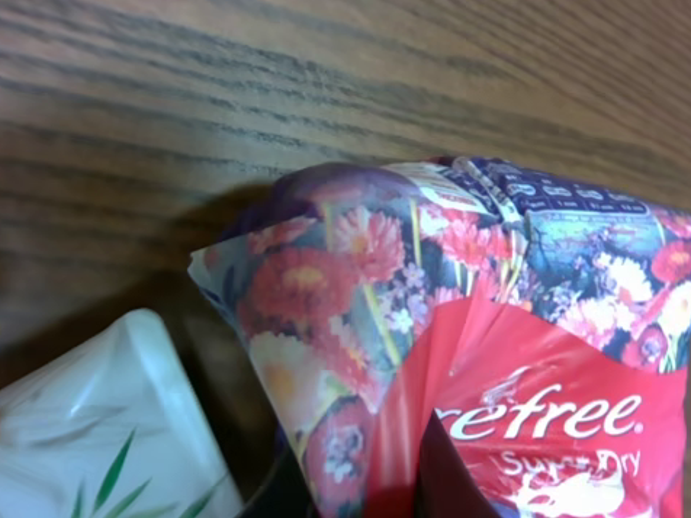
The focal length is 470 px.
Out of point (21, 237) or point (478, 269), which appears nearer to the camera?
point (478, 269)

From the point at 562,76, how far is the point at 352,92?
8.3cm

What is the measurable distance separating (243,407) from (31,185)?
0.079 metres

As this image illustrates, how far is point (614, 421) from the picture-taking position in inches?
3.86

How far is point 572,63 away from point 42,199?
0.567 feet

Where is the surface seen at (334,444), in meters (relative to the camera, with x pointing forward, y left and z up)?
(0.067, 0.001, -0.026)

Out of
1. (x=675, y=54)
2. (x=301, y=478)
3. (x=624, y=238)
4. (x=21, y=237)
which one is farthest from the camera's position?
(x=675, y=54)

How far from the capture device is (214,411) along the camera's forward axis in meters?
0.136

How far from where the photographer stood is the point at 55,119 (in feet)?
0.374

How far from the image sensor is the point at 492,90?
0.156 m

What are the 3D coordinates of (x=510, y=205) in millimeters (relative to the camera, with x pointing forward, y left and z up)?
(88, -31, 10)

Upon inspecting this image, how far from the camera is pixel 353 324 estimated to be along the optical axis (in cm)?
7.1

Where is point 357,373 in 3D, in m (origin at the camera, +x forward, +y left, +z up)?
(0.070, -0.002, -0.017)

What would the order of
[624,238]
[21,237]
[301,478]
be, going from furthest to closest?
[21,237] > [624,238] > [301,478]

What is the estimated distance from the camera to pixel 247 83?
0.128 meters

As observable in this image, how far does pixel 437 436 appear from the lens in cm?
7.6

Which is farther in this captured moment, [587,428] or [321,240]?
[587,428]

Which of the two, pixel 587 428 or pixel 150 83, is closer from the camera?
pixel 587 428

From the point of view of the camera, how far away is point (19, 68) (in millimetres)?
110

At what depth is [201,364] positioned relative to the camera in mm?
133

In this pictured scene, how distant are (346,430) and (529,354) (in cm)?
4.0

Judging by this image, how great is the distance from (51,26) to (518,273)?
11.8 centimetres

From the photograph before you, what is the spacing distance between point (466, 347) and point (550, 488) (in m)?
0.042
